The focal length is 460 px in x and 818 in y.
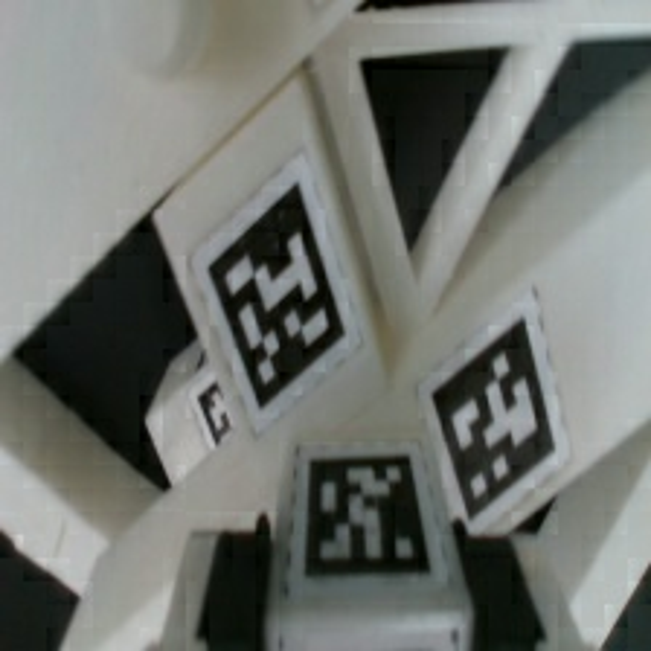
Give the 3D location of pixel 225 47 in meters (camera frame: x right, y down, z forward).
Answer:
(-0.020, -0.029, 0.087)

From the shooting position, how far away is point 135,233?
7.30 inches

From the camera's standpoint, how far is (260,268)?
9.6 centimetres

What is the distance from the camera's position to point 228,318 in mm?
98

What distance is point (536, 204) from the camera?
0.359ft

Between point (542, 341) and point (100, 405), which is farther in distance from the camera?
point (100, 405)

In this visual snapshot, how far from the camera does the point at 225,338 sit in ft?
0.32

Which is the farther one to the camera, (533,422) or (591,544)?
(591,544)

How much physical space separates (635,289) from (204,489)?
0.10 meters

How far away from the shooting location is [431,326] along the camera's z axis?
10.6cm

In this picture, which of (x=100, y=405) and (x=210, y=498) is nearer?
(x=210, y=498)

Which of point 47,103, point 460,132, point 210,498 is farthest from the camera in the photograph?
point 460,132

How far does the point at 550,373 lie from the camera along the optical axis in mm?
106

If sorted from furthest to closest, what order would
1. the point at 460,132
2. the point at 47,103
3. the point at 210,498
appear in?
1. the point at 460,132
2. the point at 210,498
3. the point at 47,103

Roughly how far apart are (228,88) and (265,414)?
4.0 centimetres

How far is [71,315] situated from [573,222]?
0.18 m

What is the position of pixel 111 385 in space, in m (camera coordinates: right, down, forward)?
(-0.094, 0.016, 0.198)

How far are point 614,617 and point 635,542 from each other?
21mm

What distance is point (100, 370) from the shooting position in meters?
0.20

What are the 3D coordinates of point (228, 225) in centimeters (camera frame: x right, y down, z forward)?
(-2.1, -1.1, 9.4)

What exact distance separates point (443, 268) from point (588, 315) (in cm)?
3.3

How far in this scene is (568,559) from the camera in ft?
0.66

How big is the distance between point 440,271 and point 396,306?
0.01m
